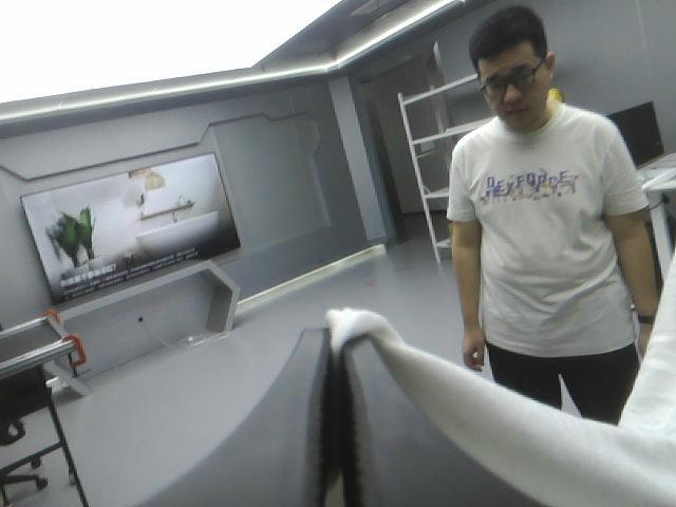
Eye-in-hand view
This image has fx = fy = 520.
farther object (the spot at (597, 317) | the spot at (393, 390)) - The spot at (597, 317).
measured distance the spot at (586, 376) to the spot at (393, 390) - 117.9 centimeters.
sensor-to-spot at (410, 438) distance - 7.4 centimeters.
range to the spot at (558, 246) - 102.7 centimeters.
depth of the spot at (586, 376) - 110.7 centimeters.
